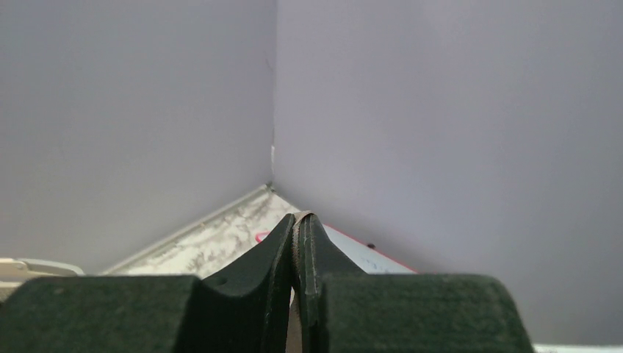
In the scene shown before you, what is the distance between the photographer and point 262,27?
0.805 m

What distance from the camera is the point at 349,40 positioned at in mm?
721

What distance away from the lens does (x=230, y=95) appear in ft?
2.690

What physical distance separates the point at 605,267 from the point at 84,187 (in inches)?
39.63

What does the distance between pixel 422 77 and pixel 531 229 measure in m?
0.372

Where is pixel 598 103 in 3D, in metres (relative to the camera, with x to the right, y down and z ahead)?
(0.441, -0.120, 0.489)

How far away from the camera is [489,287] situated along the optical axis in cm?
3.4

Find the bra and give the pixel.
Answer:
(303, 215)

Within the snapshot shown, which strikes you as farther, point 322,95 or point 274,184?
point 274,184

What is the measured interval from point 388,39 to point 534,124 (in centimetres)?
32.3

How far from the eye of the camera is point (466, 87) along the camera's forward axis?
60.1cm

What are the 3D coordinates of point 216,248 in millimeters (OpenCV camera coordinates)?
(-261, 182, 847)

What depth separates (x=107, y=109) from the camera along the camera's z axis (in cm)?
61.4

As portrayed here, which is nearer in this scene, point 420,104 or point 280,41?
point 420,104

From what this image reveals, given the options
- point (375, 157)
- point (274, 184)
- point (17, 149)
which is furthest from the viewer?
point (274, 184)

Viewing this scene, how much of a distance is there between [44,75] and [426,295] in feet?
2.268

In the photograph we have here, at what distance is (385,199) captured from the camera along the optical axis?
830mm

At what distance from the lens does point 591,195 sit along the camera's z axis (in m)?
0.540
